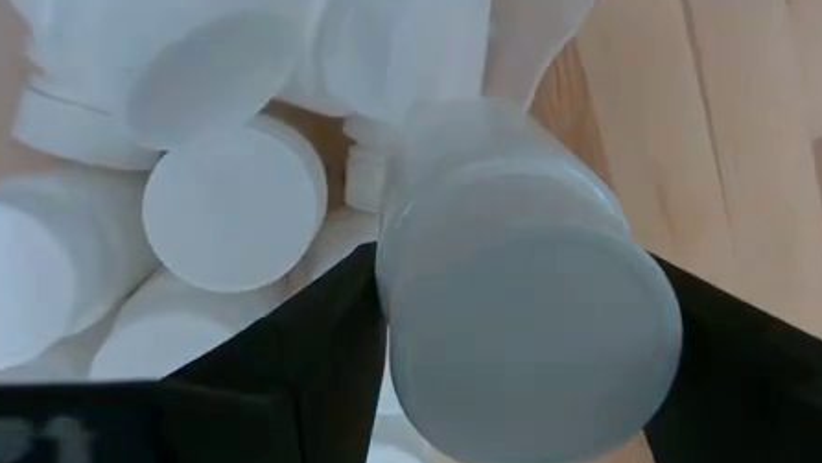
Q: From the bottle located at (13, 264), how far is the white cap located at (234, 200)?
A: Approximately 46mm.
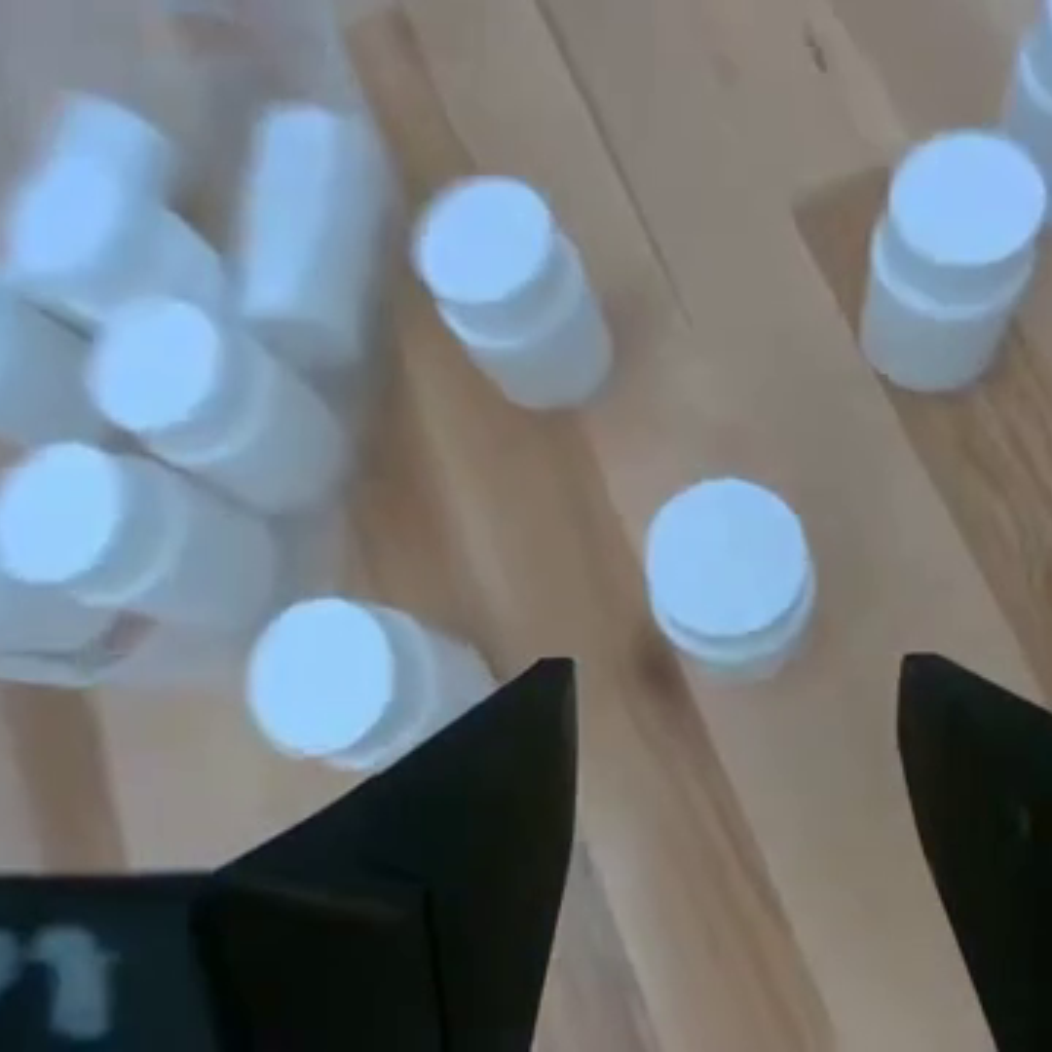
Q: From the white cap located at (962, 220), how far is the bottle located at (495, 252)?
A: Approximately 111mm.
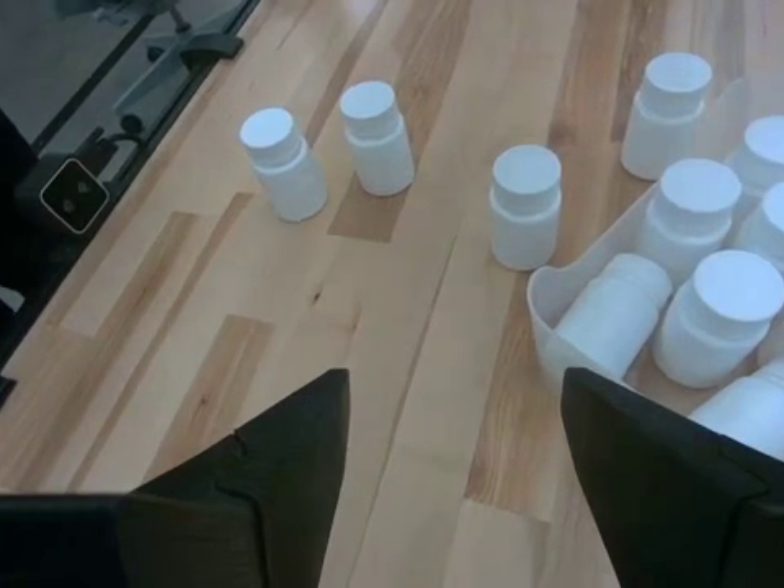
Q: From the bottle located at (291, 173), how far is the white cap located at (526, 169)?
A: Approximately 153mm.
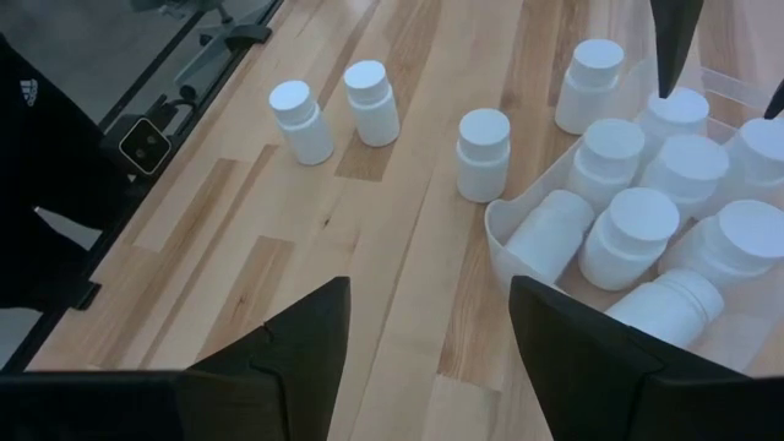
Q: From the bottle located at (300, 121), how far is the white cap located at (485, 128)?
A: Approximately 156mm.
